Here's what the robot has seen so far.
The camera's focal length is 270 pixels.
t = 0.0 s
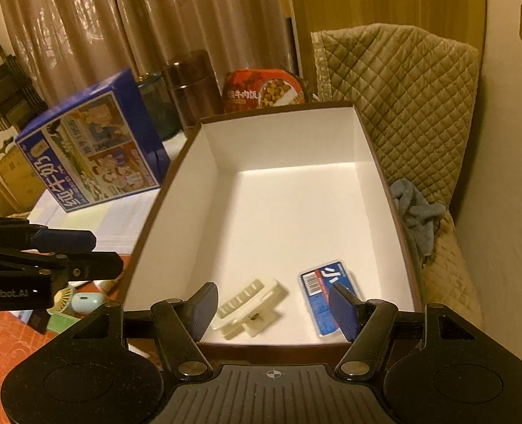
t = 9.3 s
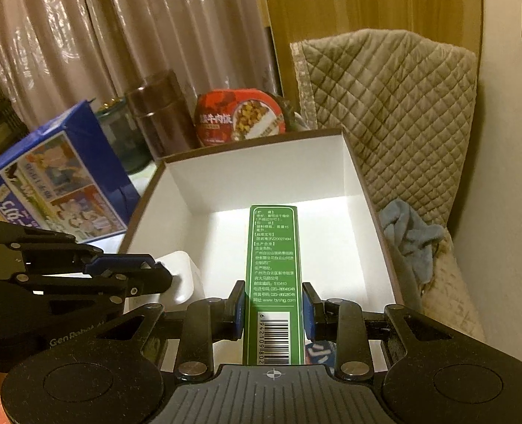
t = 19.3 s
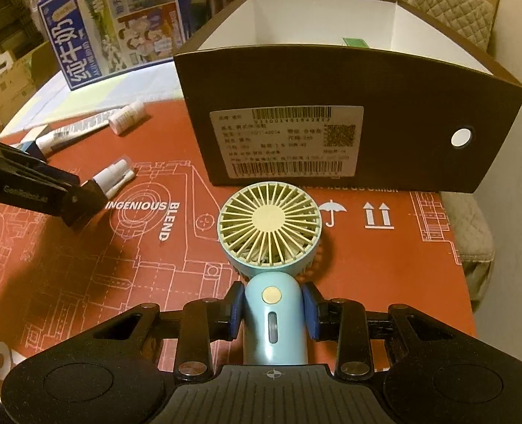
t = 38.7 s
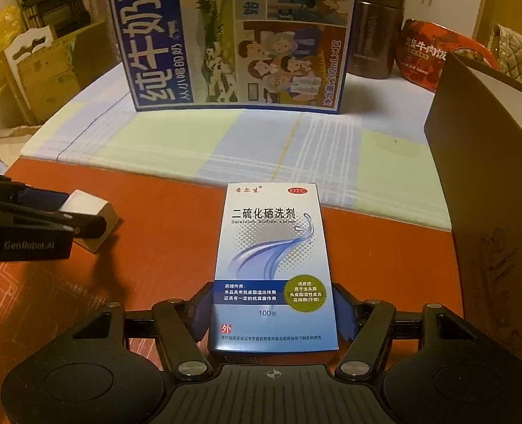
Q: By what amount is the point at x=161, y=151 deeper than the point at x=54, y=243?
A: approx. 161 millimetres
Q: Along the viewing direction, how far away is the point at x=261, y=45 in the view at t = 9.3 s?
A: approx. 1180 millimetres
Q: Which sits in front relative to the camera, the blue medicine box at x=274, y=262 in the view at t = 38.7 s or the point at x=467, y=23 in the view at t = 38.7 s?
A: the blue medicine box at x=274, y=262 in the view at t = 38.7 s
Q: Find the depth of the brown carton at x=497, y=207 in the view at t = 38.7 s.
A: approx. 140 millimetres
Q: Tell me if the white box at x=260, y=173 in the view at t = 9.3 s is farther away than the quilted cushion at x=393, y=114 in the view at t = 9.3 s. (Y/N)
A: N
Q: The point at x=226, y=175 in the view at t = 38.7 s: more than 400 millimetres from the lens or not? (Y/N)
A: N
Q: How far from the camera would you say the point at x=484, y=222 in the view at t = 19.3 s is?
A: approx. 541 millimetres
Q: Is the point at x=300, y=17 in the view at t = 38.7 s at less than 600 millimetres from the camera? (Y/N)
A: Y
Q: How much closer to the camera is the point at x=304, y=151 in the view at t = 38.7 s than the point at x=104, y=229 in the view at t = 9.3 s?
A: 161 millimetres
